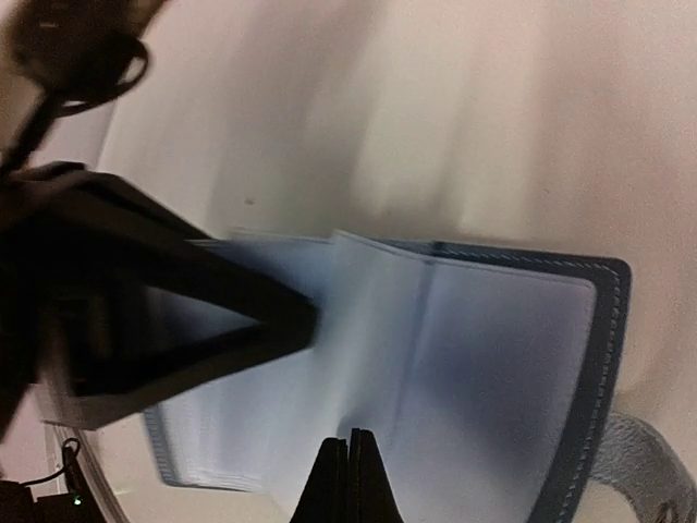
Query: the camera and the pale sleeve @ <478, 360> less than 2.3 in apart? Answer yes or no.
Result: No.
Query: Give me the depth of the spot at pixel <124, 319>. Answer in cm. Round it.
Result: It's 8 cm away.
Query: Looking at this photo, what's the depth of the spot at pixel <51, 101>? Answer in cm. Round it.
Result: Around 6 cm.
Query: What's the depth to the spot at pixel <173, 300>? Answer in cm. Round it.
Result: Roughly 10 cm.
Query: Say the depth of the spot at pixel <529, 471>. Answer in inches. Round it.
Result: The spot at pixel <529, 471> sits about 4 in away.
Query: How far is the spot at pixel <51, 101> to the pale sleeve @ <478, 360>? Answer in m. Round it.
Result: Roughly 0.14 m in a straight line.
